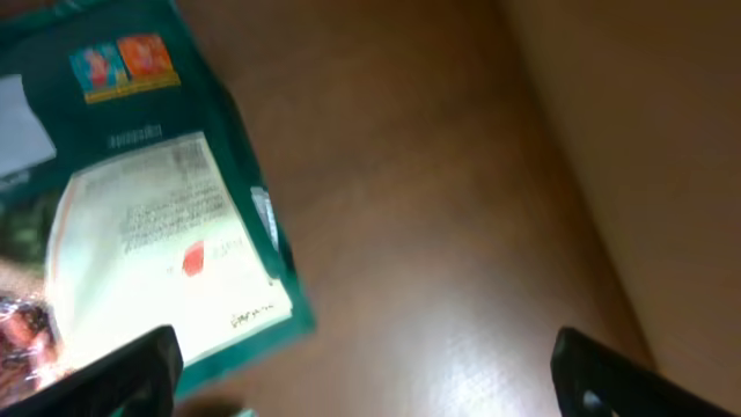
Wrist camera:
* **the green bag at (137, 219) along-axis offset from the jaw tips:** 0.094 m
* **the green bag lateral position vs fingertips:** Left by 0.115 m
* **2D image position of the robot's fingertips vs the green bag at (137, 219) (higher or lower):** Lower
